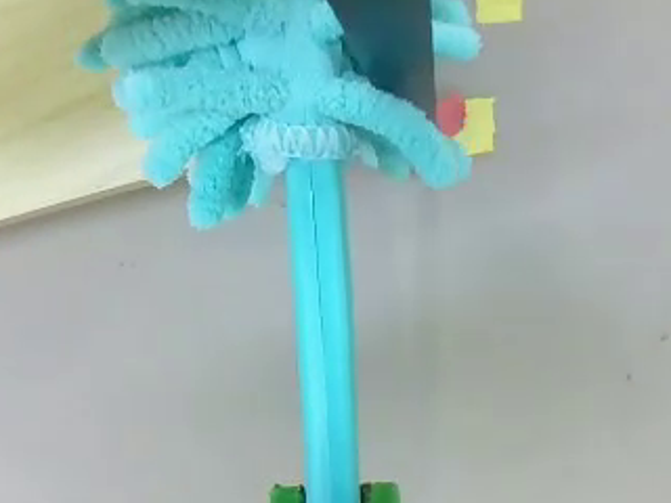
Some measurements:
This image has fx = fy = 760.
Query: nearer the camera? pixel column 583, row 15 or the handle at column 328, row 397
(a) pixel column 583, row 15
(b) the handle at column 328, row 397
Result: (b) the handle at column 328, row 397
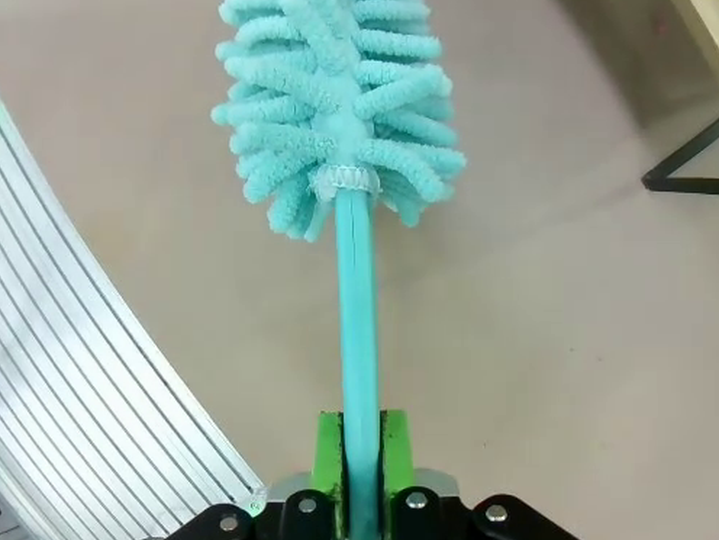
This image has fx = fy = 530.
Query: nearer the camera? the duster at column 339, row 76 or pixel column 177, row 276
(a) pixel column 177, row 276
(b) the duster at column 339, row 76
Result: (b) the duster at column 339, row 76
